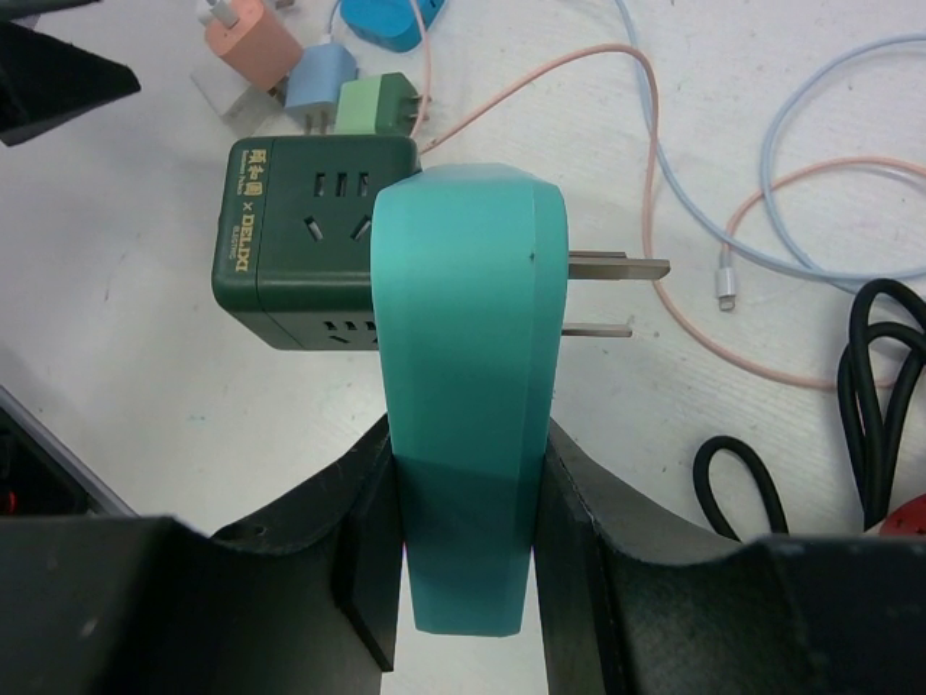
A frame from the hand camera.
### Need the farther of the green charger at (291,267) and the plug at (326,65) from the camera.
plug

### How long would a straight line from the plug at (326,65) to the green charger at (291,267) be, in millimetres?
274

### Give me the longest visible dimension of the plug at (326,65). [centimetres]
5.7

